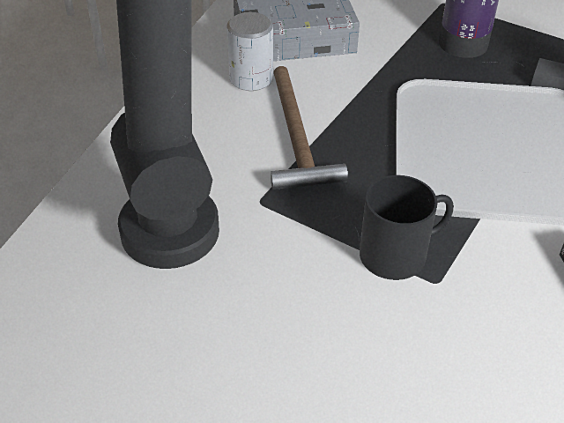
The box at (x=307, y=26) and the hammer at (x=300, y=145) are 0.9 feet apart.
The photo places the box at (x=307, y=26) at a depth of 4.4 feet.
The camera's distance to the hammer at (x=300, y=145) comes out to 3.8 feet.
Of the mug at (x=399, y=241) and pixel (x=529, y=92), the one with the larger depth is pixel (x=529, y=92).
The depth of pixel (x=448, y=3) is 4.4 feet.
